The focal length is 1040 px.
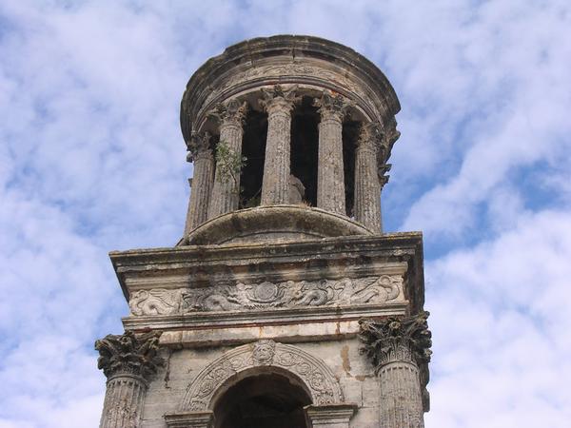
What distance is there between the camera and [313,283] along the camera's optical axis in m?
15.8

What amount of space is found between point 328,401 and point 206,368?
74.8 inches

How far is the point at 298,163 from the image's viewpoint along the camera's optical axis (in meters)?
22.1

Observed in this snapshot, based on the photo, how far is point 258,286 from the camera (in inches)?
627

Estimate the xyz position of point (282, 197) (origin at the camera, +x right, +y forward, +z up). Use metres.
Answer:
(-0.06, 18.00, 0.29)

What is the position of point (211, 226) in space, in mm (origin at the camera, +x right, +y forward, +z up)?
(-1234, 17422, -215)

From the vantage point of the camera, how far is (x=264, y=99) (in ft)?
66.6

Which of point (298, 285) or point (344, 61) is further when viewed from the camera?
point (344, 61)

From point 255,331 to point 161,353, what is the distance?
4.66ft

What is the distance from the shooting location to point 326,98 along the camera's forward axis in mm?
20156

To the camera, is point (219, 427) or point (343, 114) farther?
point (343, 114)

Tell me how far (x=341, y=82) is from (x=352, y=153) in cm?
145

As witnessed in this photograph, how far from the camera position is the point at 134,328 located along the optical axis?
51.3 feet

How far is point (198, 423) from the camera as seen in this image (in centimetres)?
1433

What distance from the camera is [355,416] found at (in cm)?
1415

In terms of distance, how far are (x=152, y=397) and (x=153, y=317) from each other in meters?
1.40

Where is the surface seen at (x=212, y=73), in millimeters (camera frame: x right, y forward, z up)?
(-1490, 21312, 2873)

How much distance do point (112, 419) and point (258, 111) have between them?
827cm

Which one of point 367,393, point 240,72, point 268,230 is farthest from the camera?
point 240,72

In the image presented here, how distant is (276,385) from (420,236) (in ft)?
10.3

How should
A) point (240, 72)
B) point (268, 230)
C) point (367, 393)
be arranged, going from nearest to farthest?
point (367, 393) → point (268, 230) → point (240, 72)

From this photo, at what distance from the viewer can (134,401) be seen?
14562 millimetres

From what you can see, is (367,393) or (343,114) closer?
(367,393)
